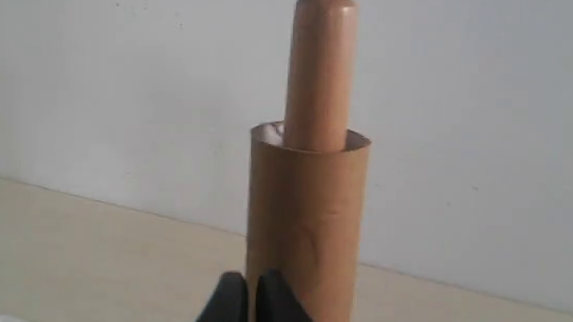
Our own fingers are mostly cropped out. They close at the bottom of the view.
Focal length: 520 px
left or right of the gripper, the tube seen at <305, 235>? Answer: right
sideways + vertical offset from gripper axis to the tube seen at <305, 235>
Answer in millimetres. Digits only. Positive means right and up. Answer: [20, -21]
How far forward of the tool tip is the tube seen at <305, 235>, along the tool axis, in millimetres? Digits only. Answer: 76
